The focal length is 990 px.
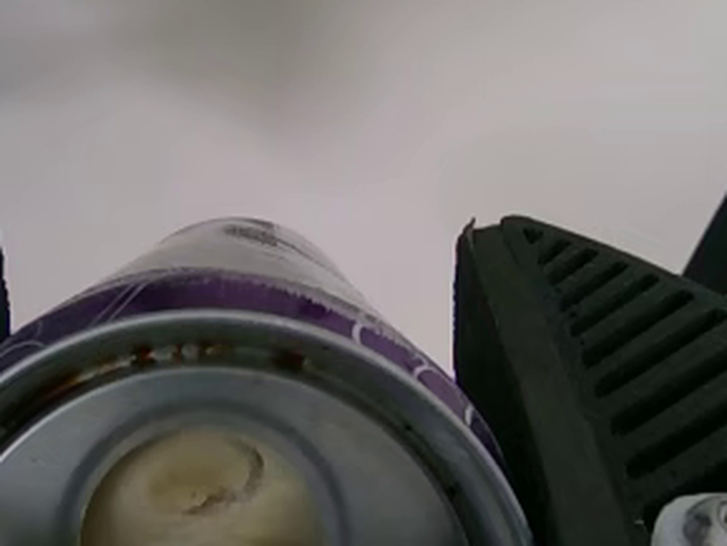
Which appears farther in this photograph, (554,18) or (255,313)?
(554,18)

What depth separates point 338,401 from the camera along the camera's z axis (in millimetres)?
83

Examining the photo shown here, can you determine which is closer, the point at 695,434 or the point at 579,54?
the point at 695,434

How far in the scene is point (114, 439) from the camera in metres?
0.081

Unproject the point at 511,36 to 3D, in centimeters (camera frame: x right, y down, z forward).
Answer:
(5.2, -8.3, 34.5)

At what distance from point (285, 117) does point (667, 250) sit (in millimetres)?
145

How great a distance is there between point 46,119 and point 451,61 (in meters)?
0.140

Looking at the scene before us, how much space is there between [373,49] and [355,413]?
27.0 centimetres

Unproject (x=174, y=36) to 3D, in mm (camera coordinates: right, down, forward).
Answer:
(-64, -80, 326)

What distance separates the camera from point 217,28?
1.076 feet

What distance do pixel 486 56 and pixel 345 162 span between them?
0.204ft

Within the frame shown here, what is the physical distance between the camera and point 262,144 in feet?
1.097

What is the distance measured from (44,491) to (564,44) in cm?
30.2

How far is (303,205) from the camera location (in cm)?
33.8

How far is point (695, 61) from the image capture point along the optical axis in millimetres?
357

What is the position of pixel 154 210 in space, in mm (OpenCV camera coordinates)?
(-70, -21, 330)

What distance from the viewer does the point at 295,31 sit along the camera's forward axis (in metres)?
0.333

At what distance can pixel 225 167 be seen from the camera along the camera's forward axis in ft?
1.092

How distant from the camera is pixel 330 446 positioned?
0.083 metres
